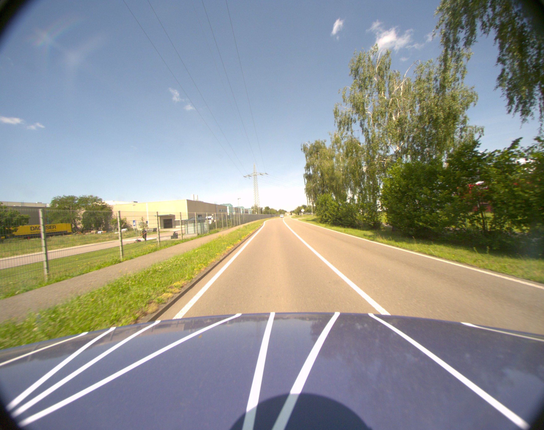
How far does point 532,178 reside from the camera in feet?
17.3

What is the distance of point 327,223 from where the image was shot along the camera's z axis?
2576 cm

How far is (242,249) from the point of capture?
31.8ft

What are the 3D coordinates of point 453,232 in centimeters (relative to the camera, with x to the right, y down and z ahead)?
(809, 71, 857)

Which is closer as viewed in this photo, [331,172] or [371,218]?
[371,218]

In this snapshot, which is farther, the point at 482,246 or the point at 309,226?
the point at 309,226

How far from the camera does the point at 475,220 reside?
686 centimetres

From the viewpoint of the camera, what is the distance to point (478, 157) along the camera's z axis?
7449 mm

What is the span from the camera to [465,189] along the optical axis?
23.1 ft

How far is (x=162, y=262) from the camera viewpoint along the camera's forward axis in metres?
7.34

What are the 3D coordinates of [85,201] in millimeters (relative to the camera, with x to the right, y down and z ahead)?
(-65030, -5569, 66095)

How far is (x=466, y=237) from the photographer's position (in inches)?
295

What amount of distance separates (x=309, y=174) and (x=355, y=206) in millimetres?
17454

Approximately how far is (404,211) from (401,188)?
1.51 m

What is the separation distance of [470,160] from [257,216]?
5882cm

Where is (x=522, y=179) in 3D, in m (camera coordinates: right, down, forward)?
(6.73, -1.02, 5.16)

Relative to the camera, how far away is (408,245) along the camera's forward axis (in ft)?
28.0

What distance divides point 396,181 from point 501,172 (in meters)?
3.88

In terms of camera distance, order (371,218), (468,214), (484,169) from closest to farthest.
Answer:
1. (484,169)
2. (468,214)
3. (371,218)

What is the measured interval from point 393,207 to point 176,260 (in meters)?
10.5

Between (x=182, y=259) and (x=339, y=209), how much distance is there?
59.9 ft

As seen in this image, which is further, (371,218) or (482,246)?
(371,218)

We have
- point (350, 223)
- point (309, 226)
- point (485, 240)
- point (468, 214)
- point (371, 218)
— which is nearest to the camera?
point (468, 214)
